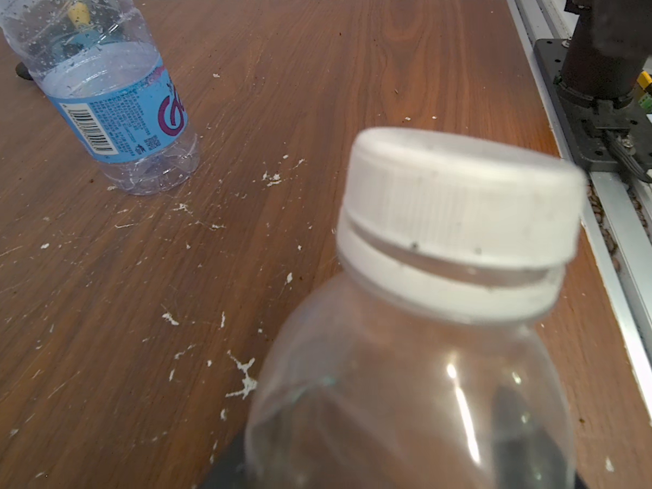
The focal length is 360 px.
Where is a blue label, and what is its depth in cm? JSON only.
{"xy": [126, 122], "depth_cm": 23.8}
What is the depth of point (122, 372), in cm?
19.8
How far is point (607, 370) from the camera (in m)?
0.19
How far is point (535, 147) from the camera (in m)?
0.31
